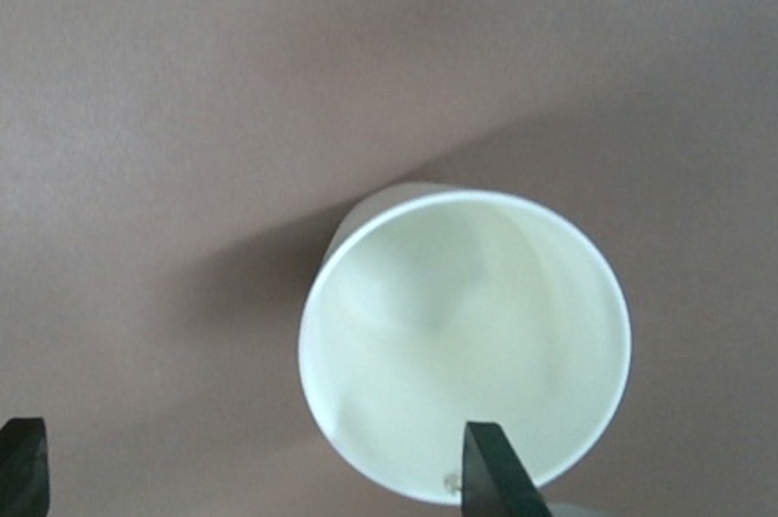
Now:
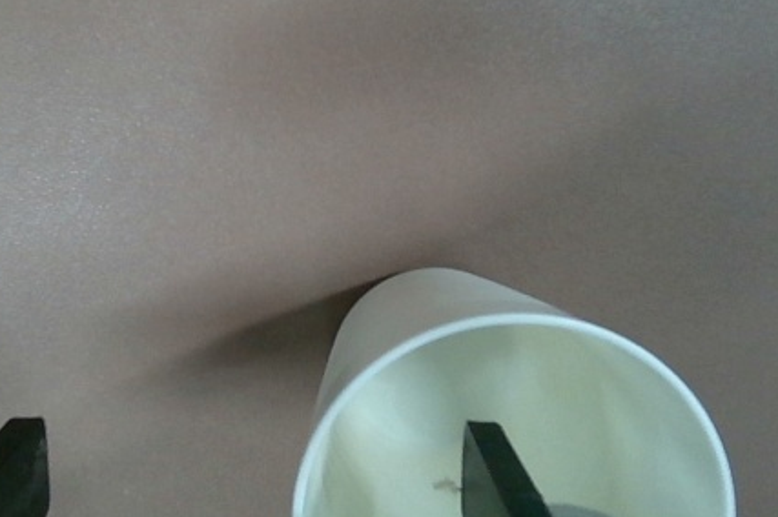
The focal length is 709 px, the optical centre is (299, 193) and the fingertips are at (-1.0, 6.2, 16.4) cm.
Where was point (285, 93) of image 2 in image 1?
[302, 62]
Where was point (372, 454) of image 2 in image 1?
[361, 334]
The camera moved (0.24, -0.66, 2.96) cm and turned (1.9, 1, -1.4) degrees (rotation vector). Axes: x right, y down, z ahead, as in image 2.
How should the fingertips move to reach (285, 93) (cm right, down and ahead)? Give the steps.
Same point in image 1: (302, 62)
Lens distortion: small
Without the rotation = (302, 62) rotated by (-1.9, -1, 1.4) degrees = (293, 86)
Shift in x = 293 - 285 = 8 px, too small to triangulate
Estimated depth: about 19.7 cm
Right of the camera = (x - centre x) * depth / focal length = (285 - 299) * 19.7 / 709 = -0.4 cm
Down from the camera = (y - centre y) * depth / focal length = (93 - 193) * 19.7 / 709 = -2.8 cm
From the fingertips = (right, down, depth) - fingertips = (-0.4, -2.8, 19.7) - (-1.0, 6.2, 16.4) = (0.6, -9.0, 3.3) cm
If I closed now, would that point be between the fingertips? no
